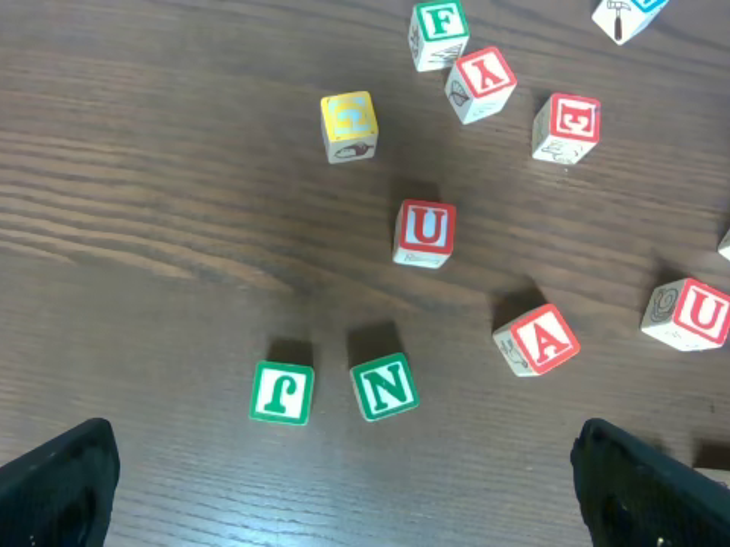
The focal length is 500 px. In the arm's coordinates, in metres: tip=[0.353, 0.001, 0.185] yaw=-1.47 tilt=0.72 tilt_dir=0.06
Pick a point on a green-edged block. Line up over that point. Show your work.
Green-edged block: at (384, 382)
Spot straight below the gripper: (324, 422)
Gap right in the image ≈ 0.030 m
Gap up in the image ≈ 0.022 m
Image right, in the arm's axes = (cos(yaw), sin(yaw)) = (cos(-1.47), sin(-1.47)) = (0.101, -0.995)
Image up, in the arm's axes = (-sin(yaw), cos(yaw)) = (0.995, 0.101)
Move = gap right · image right + gap up · image up = 0.030 · (0.101, -0.995) + 0.022 · (0.995, 0.101) = (0.025, -0.028) m
Target = tip + move = (0.353, 0.001) + (0.025, -0.028) = (0.378, -0.027) m
Distance to move = √(0.025² + (-0.028)²) = 0.038 m
Lined up to begin with (within 0.02 m)? 0.038 ≥ 0.02, so no
